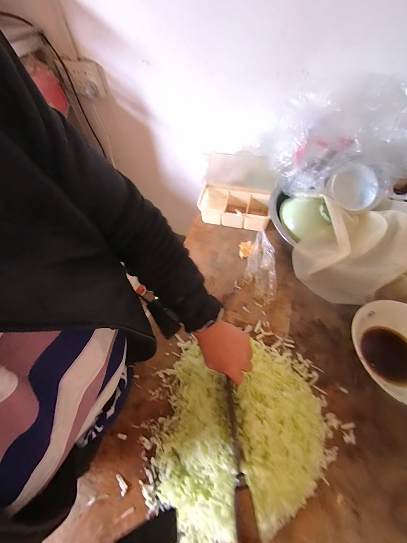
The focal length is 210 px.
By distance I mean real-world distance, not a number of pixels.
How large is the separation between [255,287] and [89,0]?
873 mm

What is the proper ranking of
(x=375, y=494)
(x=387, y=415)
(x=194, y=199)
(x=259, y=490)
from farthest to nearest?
(x=194, y=199) → (x=387, y=415) → (x=375, y=494) → (x=259, y=490)

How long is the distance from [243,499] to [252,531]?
0.093 feet

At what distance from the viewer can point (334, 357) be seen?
45.5 centimetres

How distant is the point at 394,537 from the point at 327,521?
0.336 feet

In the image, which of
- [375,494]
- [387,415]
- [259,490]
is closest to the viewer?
[259,490]

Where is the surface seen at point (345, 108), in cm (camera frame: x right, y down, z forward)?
(29.9, -34.3, 44.5)

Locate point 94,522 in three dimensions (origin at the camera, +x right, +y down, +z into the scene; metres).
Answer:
(-0.174, 0.399, 0.337)

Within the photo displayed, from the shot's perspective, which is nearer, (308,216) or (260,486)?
(260,486)

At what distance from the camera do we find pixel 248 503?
0.270 m

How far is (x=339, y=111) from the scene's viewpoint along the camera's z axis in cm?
45.8

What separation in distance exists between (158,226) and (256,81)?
51.7 cm

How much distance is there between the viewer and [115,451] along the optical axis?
1.254 feet

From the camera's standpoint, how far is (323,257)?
455 mm

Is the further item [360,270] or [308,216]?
[308,216]

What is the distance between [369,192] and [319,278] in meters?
0.255

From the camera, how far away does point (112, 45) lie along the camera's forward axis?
623 millimetres

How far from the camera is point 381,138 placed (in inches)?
17.40

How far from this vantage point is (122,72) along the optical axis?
66.4 centimetres

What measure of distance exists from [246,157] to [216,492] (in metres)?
0.703

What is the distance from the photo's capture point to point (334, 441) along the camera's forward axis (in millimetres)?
380

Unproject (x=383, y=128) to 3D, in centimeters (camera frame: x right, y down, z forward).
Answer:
(38.3, -30.3, 44.9)
